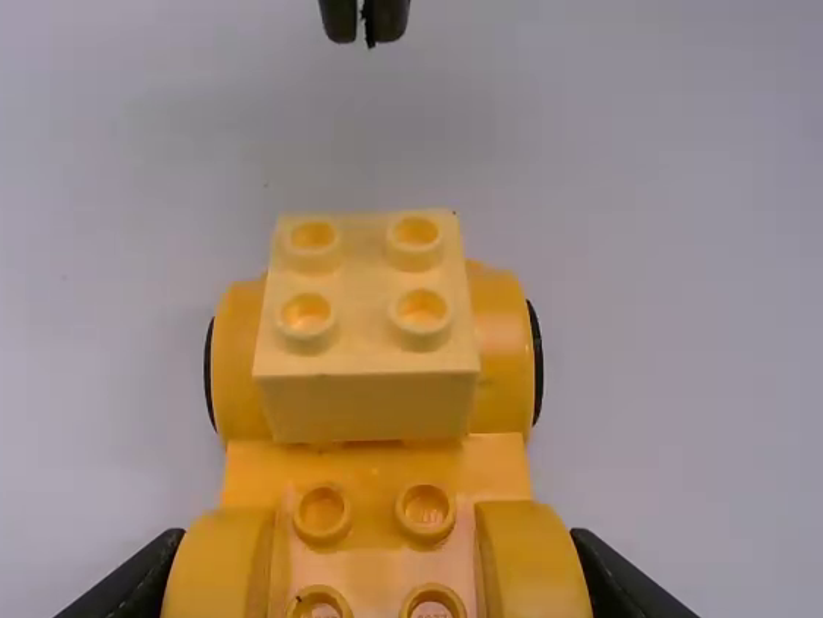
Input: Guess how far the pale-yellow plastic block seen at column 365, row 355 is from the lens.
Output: From where the picture was taken, the pale-yellow plastic block seen at column 365, row 355 is about 0.082 m away.
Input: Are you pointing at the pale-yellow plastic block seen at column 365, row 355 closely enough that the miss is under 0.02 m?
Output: Nope
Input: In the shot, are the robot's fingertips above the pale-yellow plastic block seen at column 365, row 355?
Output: Nope.
